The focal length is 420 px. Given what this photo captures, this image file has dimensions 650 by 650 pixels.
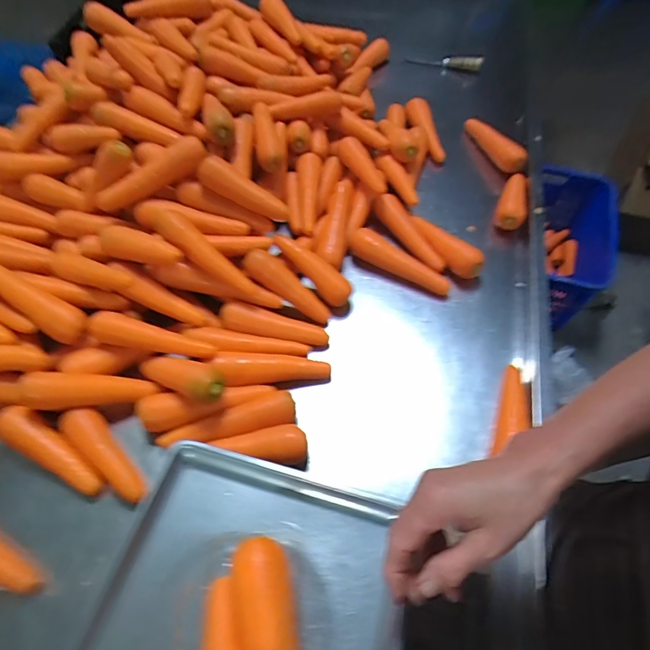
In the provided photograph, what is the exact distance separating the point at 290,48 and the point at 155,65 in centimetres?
26.7

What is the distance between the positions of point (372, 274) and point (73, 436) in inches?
18.70

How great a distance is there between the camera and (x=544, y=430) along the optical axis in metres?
0.337

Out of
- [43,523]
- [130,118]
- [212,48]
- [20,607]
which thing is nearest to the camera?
[20,607]

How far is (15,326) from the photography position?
0.575 m

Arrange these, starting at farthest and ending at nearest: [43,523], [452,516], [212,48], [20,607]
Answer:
[212,48]
[43,523]
[20,607]
[452,516]

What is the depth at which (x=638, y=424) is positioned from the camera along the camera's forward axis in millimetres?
307

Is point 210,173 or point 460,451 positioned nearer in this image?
point 460,451

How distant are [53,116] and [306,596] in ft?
2.656

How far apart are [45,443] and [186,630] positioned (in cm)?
29.5

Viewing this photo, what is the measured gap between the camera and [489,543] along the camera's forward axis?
0.284 metres

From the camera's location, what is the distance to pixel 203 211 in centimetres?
64.4

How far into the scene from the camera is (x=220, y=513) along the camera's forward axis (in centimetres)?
39.0

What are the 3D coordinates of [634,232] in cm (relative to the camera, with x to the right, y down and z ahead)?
(125.8, -37.8, 171.9)

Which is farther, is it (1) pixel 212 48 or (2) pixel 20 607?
(1) pixel 212 48

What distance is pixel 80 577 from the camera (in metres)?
0.452

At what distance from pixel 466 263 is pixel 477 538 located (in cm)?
46.3

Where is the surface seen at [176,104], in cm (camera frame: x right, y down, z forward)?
(-24.2, -36.0, 69.0)

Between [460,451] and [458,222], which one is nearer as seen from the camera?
[460,451]

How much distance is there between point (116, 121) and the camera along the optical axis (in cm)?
67.0

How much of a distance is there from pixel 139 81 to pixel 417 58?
716mm

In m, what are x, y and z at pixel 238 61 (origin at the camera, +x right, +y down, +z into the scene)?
(-0.155, -0.472, 0.756)

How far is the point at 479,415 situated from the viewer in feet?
1.792
